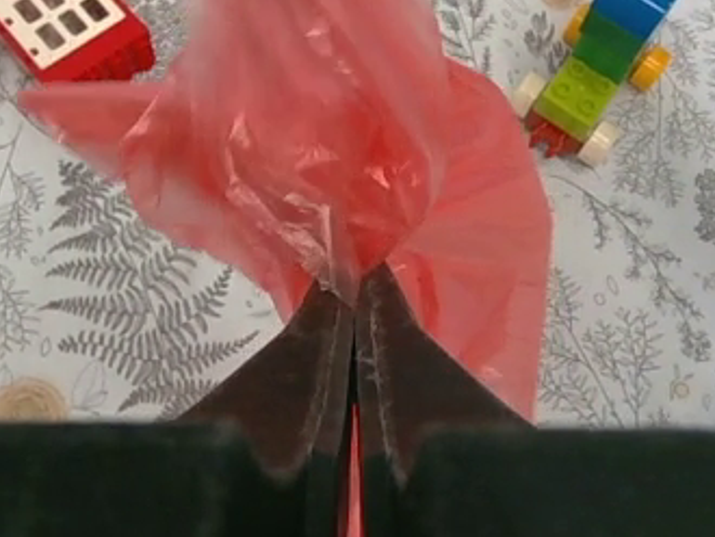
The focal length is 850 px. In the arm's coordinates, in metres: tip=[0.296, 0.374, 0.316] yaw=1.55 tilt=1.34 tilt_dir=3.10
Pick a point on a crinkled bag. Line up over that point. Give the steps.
Crinkled bag: pixel (313, 143)
Spot straight below the gripper: (356, 279)
Offset right in the picture ≈ -0.009 m
Offset up in the picture ≈ 0.011 m
Picture right, in the arm's axes = (cos(yaw), sin(yaw)) = (cos(1.55), sin(1.55)) = (0.021, 1.000)
Picture up, in the arm's axes = (-sin(yaw), cos(yaw)) = (-1.000, 0.021)
Move = offset right × picture right + offset up × picture up = -0.009 × (0.021, 1.000) + 0.011 × (-1.000, 0.021) = (-0.011, -0.009) m
Goal = tip + move = (0.296, 0.374) + (-0.011, -0.009) = (0.285, 0.365) m
Distance to move = √((-0.011)² + (-0.009)²) = 0.014 m
Already lined up (within 0.02 m)? 0.014 < 0.02, so yes
